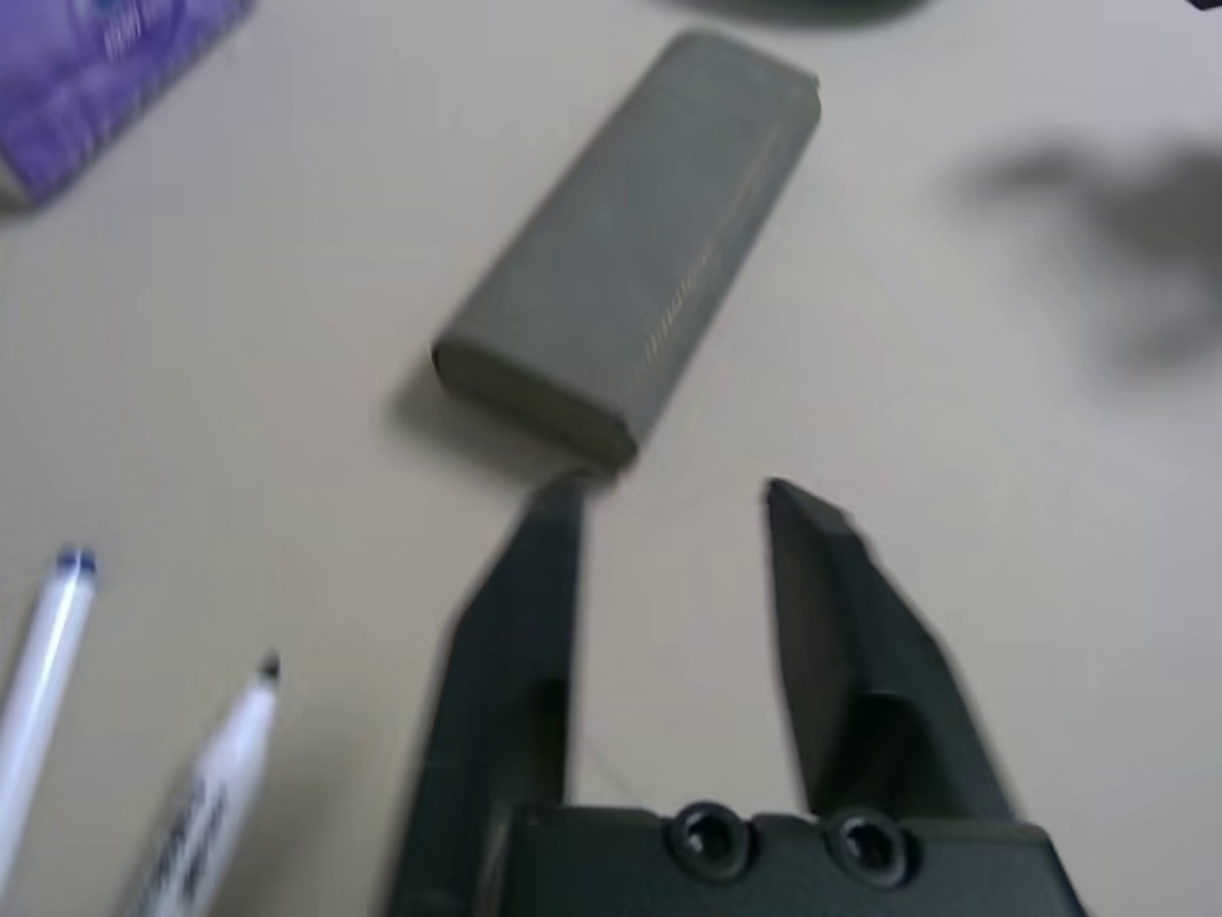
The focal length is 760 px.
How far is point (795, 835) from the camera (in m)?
0.061
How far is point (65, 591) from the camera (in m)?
0.165
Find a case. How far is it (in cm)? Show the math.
Location: (631, 241)
Endpoints: (554, 190), (730, 286)
Span in the image = √((730 - 554)² + (286 - 190)²) = 200 px
Real span ≈ 5.7 cm
Depth = focal length × real span / span in the image = 760 × 5.7 / 200 = 21.7 cm
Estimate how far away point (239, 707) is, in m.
0.167
